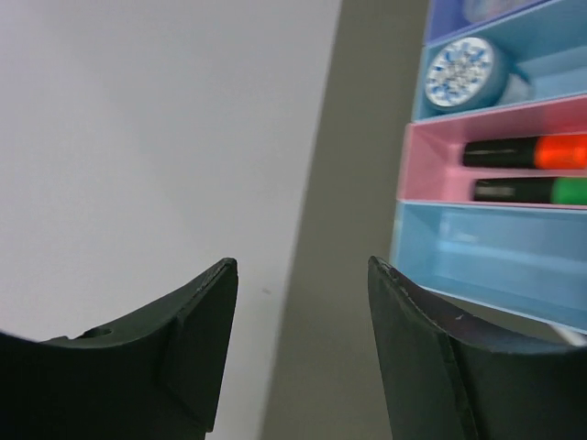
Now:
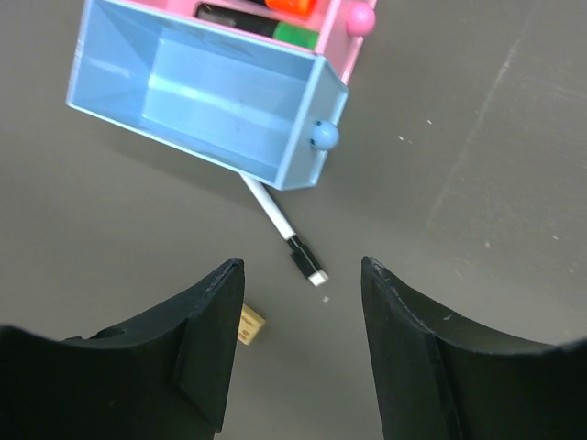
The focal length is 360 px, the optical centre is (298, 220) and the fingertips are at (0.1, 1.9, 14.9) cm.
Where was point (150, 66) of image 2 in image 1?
[440, 235]
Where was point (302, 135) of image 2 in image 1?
out of view
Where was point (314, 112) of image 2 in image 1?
out of view
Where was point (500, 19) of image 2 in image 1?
out of view
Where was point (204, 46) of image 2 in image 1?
[486, 212]
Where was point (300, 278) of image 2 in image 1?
out of view
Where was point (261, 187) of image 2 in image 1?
[580, 337]
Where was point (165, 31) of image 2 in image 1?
[448, 209]
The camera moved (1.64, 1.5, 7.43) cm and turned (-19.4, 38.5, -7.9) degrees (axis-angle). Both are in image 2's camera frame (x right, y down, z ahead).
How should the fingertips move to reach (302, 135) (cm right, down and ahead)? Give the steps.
Match in image 1: out of view, so can't triangulate
Estimated depth ≈ 19.9 cm
Right of the camera = (x − centre x) × depth ÷ focal length = (302 − 298) × 19.9 ÷ 360 = 0.2 cm
Down from the camera = (y − centre y) × depth ÷ focal length = (135 − 220) × 19.9 ÷ 360 = -4.7 cm
Offset = (right, down, depth) − fingertips = (0.2, -4.7, 19.9) − (0.1, 1.9, 14.9) = (0.1, -6.6, 5.0) cm
Would closing now pinch that exact spot? no
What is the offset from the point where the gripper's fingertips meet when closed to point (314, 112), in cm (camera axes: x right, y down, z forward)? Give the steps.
Match in image 1: out of view, so can't triangulate
Estimated depth ≈ 20.5 cm
Right of the camera = (x − centre x) × depth ÷ focal length = (314 − 298) × 20.5 ÷ 360 = 0.9 cm
Down from the camera = (y − centre y) × depth ÷ focal length = (112 − 220) × 20.5 ÷ 360 = -6.2 cm
Offset = (right, down, depth) − fingertips = (0.9, -6.2, 20.5) − (0.1, 1.9, 14.9) = (0.8, -8.1, 5.6) cm
Would closing now pinch that exact spot? no
